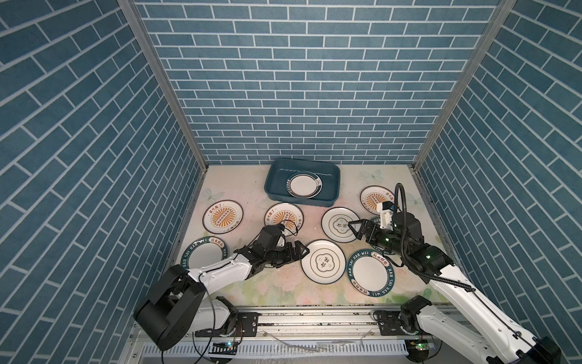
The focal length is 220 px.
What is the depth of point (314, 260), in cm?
89.7
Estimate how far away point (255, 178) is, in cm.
121.0
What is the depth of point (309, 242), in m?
0.95
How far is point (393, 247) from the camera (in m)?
0.63
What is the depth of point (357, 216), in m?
1.02
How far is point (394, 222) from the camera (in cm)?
59.6
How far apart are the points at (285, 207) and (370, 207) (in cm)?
40.0
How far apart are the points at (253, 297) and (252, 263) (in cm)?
27.2
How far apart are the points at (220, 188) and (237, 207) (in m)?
0.17
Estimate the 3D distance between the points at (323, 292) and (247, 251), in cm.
35.1
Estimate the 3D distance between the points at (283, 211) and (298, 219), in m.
0.09
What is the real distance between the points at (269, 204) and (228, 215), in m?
0.20
